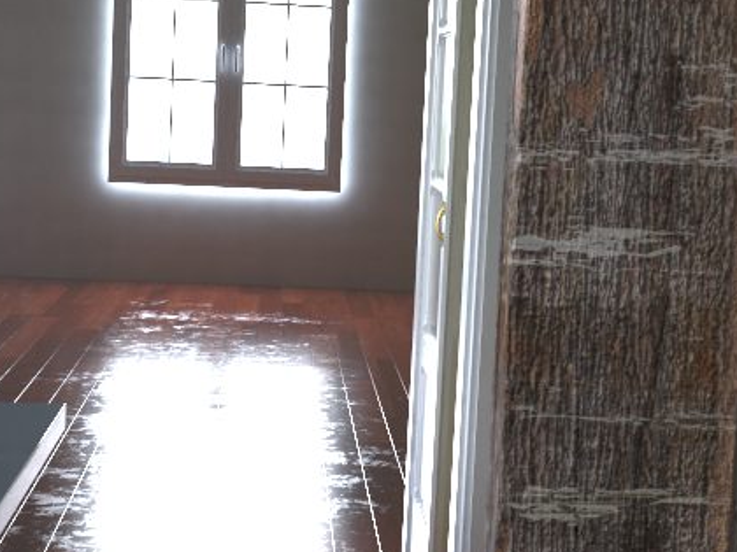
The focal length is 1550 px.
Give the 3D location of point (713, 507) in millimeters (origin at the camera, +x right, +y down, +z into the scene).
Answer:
(260, 175, 1160)

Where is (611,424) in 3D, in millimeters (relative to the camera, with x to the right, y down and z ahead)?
(181, 111, 1148)

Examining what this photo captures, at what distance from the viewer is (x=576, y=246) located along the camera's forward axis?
1.13m

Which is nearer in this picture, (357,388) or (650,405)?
(650,405)

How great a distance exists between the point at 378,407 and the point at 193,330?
2.19m

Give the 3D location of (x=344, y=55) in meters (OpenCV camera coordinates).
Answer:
(-0.16, -1.52, 10.69)

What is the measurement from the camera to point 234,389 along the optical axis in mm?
7256

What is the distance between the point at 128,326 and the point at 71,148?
7.51 ft

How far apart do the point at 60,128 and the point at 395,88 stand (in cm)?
231

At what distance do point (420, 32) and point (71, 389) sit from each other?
15.2 ft

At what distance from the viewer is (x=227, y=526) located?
505 centimetres

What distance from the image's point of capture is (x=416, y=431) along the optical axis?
4.60m

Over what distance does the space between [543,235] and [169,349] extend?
723cm

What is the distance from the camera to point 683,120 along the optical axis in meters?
1.12

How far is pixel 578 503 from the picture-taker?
1154 millimetres

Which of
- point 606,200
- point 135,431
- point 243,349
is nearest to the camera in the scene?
point 606,200

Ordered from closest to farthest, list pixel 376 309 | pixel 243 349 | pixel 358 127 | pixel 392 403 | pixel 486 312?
pixel 486 312 → pixel 392 403 → pixel 243 349 → pixel 376 309 → pixel 358 127

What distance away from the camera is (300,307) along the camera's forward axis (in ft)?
32.7

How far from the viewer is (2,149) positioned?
10.7m

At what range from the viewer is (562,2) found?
111 centimetres

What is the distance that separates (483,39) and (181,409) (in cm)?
372

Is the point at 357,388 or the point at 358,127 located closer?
the point at 357,388

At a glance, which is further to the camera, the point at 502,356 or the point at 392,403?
the point at 392,403
